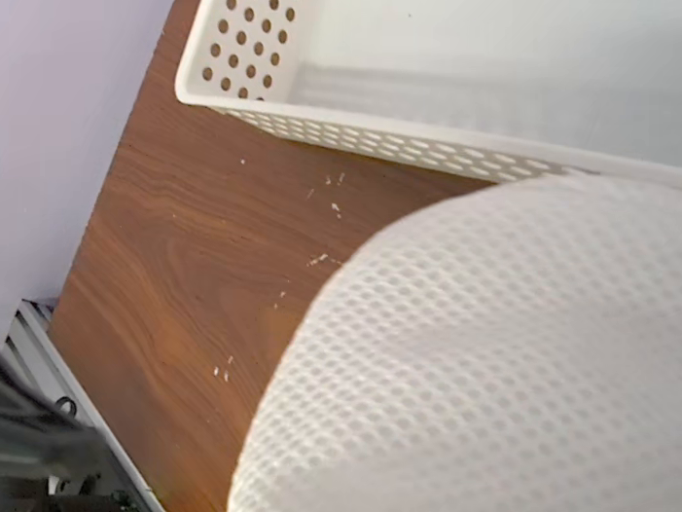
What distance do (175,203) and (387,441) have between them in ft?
1.387

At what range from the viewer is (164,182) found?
52.8cm

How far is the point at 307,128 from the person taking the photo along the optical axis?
37.7 centimetres

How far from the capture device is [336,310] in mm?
140

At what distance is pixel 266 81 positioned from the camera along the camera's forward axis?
17.70 inches

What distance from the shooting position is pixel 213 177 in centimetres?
49.1

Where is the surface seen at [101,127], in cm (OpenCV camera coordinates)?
(-25.3, -12.7, 65.6)

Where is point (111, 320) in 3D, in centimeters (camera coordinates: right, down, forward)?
(-19.8, 5.2, 53.5)

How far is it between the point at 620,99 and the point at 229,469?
0.289 m

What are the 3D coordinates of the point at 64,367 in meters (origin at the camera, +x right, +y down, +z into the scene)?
(-0.252, 0.095, 0.559)

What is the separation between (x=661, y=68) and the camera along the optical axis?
0.312m

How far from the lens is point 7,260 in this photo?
0.646 m

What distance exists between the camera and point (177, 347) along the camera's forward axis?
1.545 ft

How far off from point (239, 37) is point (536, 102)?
0.635 ft

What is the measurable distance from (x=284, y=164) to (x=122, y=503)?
0.255 m

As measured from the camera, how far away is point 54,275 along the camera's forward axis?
68.8 centimetres

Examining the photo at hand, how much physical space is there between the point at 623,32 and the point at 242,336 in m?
0.262

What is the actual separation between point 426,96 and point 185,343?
0.230 m
